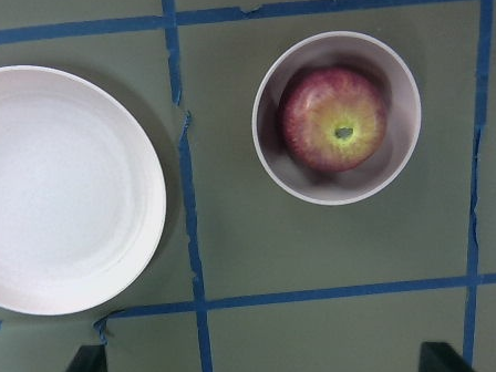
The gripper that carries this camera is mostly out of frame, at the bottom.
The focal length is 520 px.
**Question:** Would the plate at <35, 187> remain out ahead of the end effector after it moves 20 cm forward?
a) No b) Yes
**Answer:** b)

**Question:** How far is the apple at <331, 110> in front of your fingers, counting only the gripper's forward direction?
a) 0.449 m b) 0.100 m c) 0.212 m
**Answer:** c)

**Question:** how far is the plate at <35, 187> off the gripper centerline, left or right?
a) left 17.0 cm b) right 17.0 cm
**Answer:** a)

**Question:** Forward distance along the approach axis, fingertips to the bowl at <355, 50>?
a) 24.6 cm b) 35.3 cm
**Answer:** a)

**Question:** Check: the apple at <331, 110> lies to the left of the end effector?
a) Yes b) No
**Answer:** b)

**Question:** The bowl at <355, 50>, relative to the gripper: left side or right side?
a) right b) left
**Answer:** a)

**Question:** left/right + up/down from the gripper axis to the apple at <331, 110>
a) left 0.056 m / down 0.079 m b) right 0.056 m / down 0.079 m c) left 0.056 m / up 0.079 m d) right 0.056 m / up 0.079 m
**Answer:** d)

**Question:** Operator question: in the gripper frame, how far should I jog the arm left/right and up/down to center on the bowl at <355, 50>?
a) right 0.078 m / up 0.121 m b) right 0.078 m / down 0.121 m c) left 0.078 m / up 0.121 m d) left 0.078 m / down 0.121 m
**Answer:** a)

